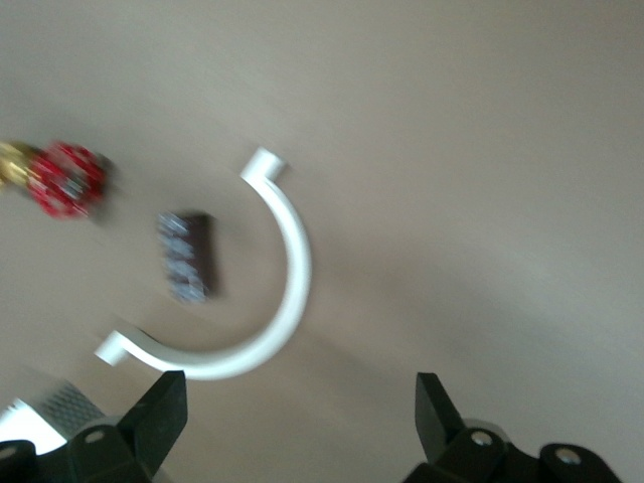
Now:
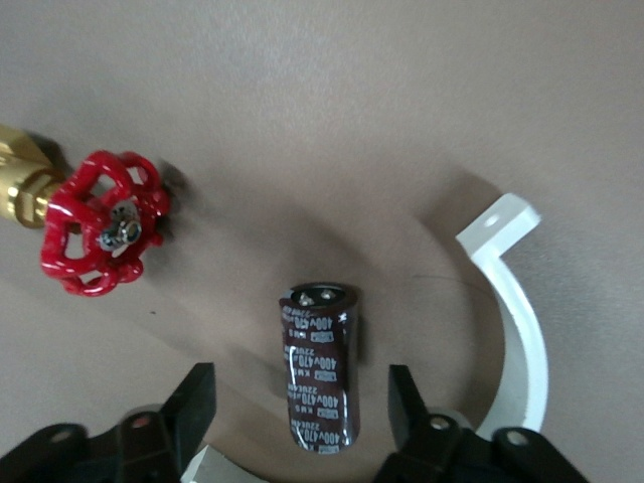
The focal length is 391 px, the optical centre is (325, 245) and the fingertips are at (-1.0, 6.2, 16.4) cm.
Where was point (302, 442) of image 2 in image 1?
[182, 299]
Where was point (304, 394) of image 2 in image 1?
[179, 268]
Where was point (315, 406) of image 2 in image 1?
[186, 274]
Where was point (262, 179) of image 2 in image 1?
[151, 160]
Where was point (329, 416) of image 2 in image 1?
[195, 280]
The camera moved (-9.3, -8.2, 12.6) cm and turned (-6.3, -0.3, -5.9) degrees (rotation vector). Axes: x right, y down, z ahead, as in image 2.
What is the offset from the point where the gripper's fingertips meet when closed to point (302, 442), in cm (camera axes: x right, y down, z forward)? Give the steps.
Match in image 1: (182, 299)
Lens distortion: small
Corrected for the turn = (182, 299) rotated by (6.3, 0.3, 5.9) degrees = (183, 241)
Shift in y = 241 - 442 = -201 px
Pixels from centre = 241 - 245 = -4 px
Depth = (focal length * move down - pixels from centre * move ahead) / shift = (391 * (-8.2) - (-4) * 12.6) / (-201) = (-3206.2 - (-50.4)) / (-201) = -3155.8 / (-201) = 15.7 cm
Right of the camera = (x - centre x) * depth / focal length = (302 - 325) * 15.7 / 391 = -0.9 cm
Down from the camera = (y - centre y) * depth / focal length = (442 - 245) * 15.7 / 391 = 7.9 cm
Offset = (right, down, depth) - fingertips = (-0.9, 7.9, 15.7) - (-1.0, 6.2, 16.4) = (0.1, 1.7, -0.7) cm
Between the fingers? maybe
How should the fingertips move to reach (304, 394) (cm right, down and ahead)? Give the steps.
Match in image 1: (179, 268)
Lens distortion: small
Corrected for the turn = (179, 268) rotated by (6.3, 0.3, 5.9) degrees = (182, 210)
Shift in y = 210 - 394 = -184 px
Pixels from centre = 210 - 245 = -35 px
Depth = (focal length * move down - pixels from centre * move ahead) / shift = (391 * (-8.2) - (-35) * 12.6) / (-184) = (-3206.2 - (-441)) / (-184) = -2765.2 / (-184) = 15.0 cm
Right of the camera = (x - centre x) * depth / focal length = (304 - 325) * 15.0 / 391 = -0.8 cm
Down from the camera = (y - centre y) * depth / focal length = (394 - 245) * 15.0 / 391 = 5.7 cm
Offset = (right, down, depth) - fingertips = (-0.8, 5.7, 15.0) - (-1.0, 6.2, 16.4) = (0.2, -0.5, -1.4) cm
Between the fingers? yes
